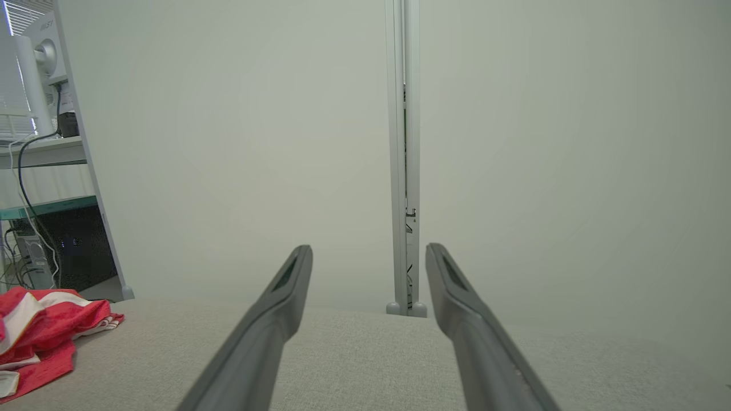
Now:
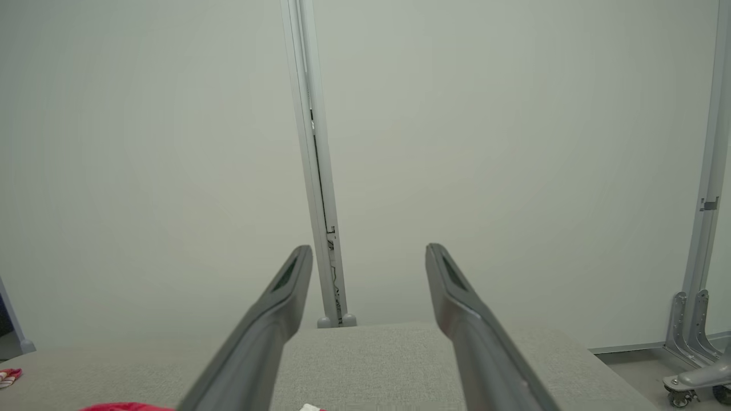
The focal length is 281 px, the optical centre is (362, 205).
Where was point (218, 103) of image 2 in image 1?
[307, 74]
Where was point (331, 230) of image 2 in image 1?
[411, 213]
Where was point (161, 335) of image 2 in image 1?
[240, 296]
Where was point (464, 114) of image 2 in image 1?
[585, 89]
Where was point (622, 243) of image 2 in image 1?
out of view
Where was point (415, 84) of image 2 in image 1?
[526, 52]
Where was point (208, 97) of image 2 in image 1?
[298, 67]
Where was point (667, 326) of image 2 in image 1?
out of view
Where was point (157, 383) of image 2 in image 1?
hidden
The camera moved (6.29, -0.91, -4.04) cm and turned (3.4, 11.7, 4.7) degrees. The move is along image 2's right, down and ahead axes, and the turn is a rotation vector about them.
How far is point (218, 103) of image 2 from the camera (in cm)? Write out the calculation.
Same point in image 1: (307, 74)
Lens distortion: small
Corrected for the turn = (307, 74) rotated by (-3.4, -11.7, -4.7) degrees = (236, 93)
Shift in x = 236 - 218 = 18 px
Pixels from centre = 236 - 362 = -126 px
Depth = (focal length · move right - pixels from centre · move ahead) / shift = (281 · 6.29 - (-126) · (-4.04)) / 18 = (1767.49 - 509.04) / 18 = 1258.45 / 18 = 69.9 cm
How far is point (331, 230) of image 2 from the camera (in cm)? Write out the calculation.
Same point in image 1: (411, 213)
Lens distortion: small
Corrected for the turn = (411, 213) rotated by (-3.4, -11.7, -4.7) degrees = (354, 228)
Shift in x = 354 - 331 = 23 px
Pixels from centre = 354 - 362 = -8 px
Depth = (focal length · move right - pixels from centre · move ahead) / shift = (281 · 6.29 - (-8) · (-4.04)) / 23 = (1767.49 - 32.32) / 23 = 1735.17 / 23 = 75.4 cm
